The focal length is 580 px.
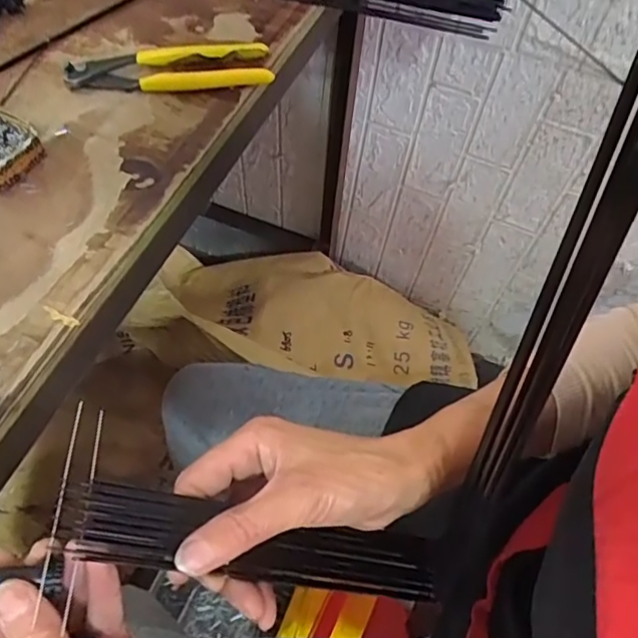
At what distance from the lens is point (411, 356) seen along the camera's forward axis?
3.233ft

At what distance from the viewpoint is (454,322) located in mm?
1119

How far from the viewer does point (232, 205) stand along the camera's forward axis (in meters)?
1.092

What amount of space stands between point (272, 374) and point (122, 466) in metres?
0.555

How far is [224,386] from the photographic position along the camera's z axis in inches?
22.00

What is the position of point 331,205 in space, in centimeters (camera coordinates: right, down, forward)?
(2.2, -19.9, 100.8)

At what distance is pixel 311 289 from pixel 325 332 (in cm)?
7.9

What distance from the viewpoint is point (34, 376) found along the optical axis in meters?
0.342

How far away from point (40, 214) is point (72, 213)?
0.072 feet

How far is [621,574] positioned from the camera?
0.223 metres

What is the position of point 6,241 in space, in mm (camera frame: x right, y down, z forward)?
(-209, -52, 386)

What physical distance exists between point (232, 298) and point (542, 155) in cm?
54.1

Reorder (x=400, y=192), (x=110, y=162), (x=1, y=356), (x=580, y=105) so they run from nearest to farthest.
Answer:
(x=1, y=356) → (x=110, y=162) → (x=580, y=105) → (x=400, y=192)

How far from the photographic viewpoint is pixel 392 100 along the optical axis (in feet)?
2.582

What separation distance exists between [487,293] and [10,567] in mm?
908

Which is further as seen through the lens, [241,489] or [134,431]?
[134,431]

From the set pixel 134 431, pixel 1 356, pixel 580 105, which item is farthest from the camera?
pixel 134 431

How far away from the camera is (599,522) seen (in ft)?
0.791

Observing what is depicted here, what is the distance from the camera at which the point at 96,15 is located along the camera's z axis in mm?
508

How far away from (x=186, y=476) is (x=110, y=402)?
0.840 m

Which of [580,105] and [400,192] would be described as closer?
[580,105]

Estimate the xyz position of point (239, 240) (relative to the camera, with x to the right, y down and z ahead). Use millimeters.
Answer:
(-160, -158, 1153)

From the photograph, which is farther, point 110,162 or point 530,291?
point 530,291
